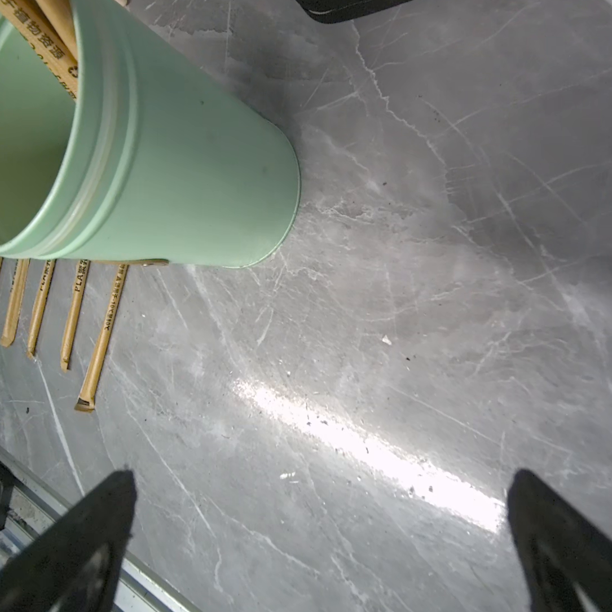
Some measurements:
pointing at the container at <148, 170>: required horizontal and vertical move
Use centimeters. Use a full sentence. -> Lining the jaws up with the container at <148, 170> requires a translation of 6.2 centimetres to the left and 5.7 centimetres up.
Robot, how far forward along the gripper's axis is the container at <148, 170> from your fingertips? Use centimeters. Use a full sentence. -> The gripper's remaining advance to be level with the container at <148, 170> is 8.1 centimetres.
